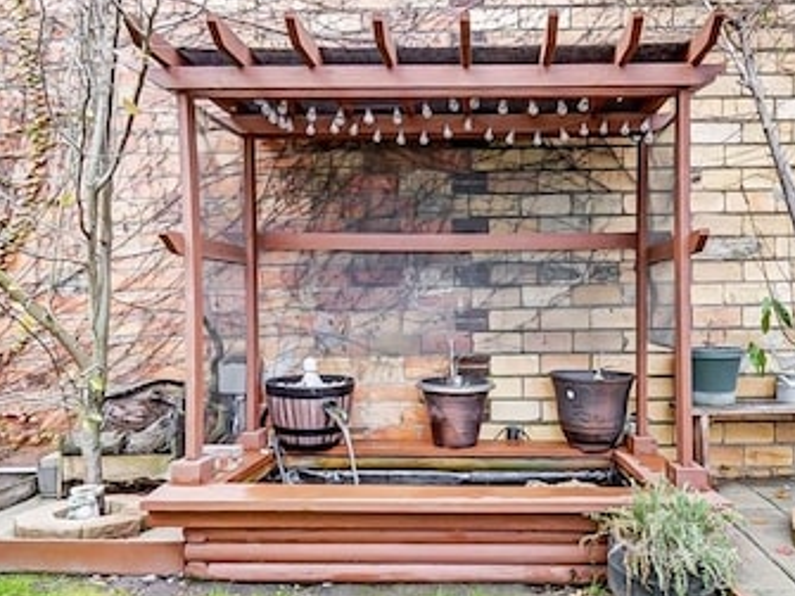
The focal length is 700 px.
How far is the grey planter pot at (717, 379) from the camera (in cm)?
393.9
